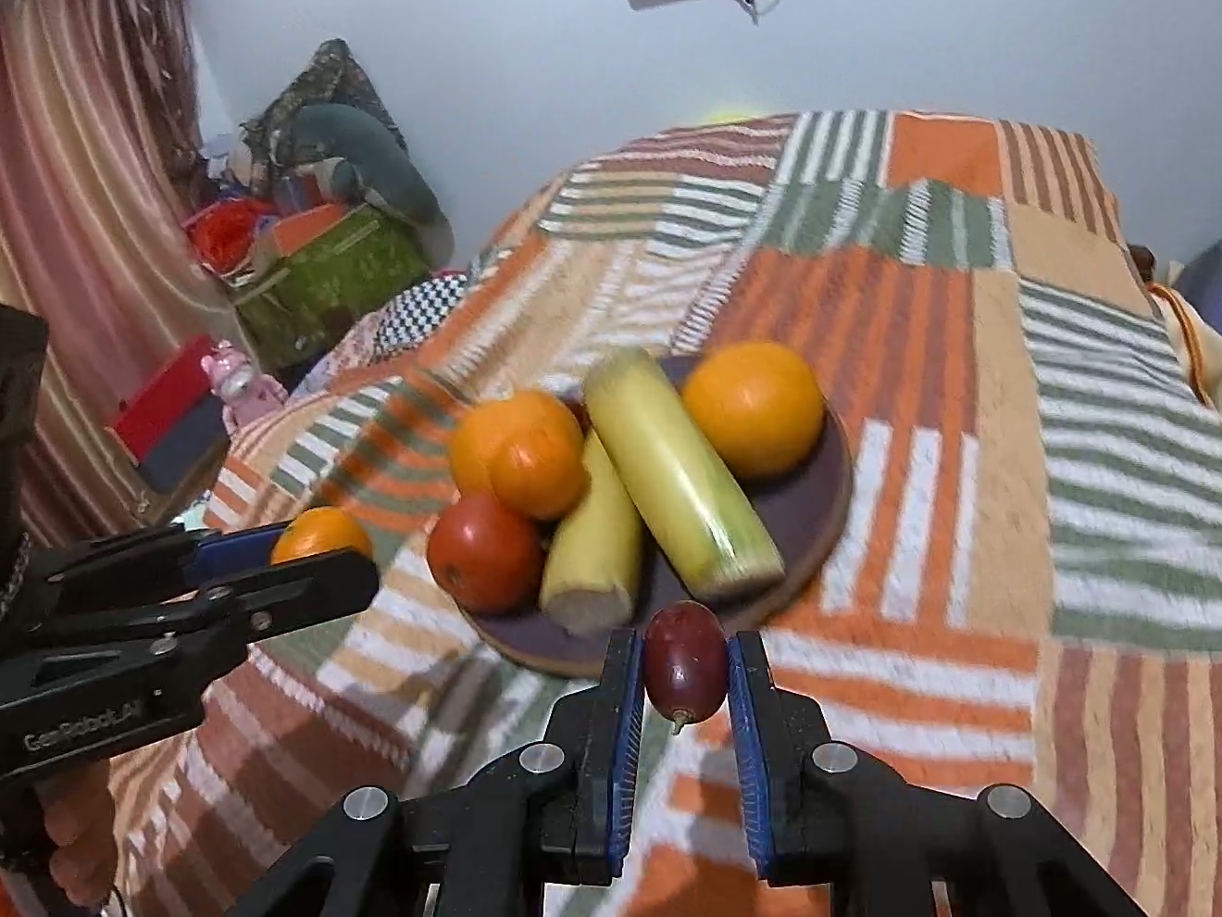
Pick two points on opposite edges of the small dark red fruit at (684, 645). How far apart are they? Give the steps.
Real size ≈ 2.6 cm
Edges: (684, 601), (684, 724)
Size in pixels = 724 − 601 = 123 px
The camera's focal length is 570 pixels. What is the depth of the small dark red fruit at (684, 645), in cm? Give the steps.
Distance from the camera = focal length × real size / size in pixels = 570 × 2.6 / 123 = 12.0 cm
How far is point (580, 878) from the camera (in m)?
0.06
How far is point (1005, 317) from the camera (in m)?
0.31
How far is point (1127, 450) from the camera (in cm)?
21.5
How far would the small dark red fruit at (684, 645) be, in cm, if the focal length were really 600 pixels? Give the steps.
Distance from the camera = focal length × real size / size in pixels = 600 × 2.6 / 123 = 12.7 cm
